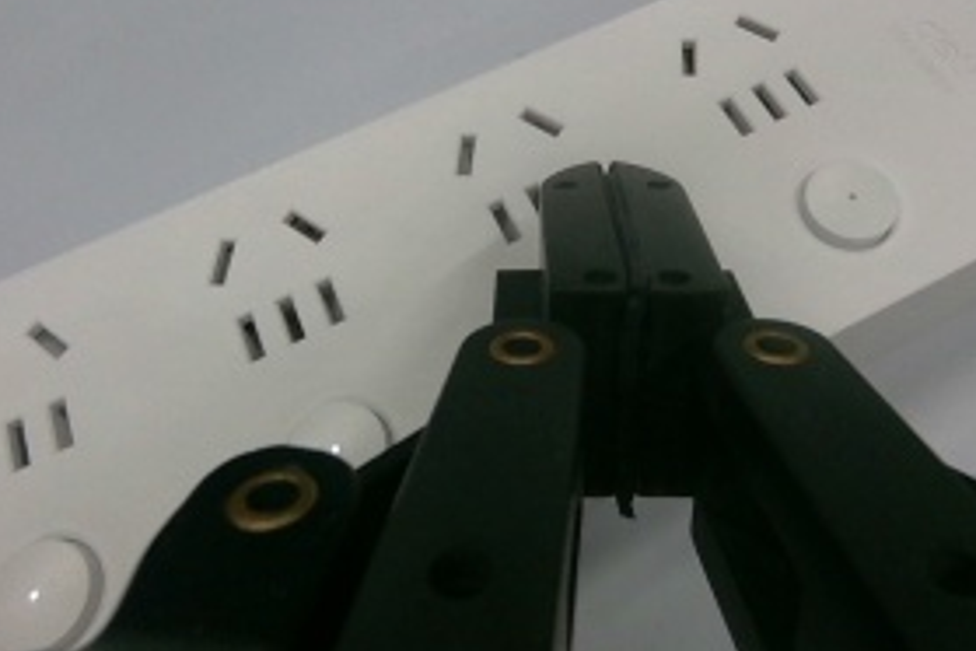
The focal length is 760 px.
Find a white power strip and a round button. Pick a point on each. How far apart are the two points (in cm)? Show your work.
White power strip: at (869, 131), depth: about 12.5 cm
Round button: at (848, 194), depth: about 11.8 cm
Difference across the image: about 1.2 cm
Depth difference = 12.5 - 11.8 = 0.7 cm
Total distance = sqrt(difference across the image^2 + depth difference^2) = sqrt(1.2^2 + 0.7^2) = 1.4 cm
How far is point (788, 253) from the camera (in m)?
0.116
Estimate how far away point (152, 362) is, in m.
0.114
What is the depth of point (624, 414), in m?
0.084
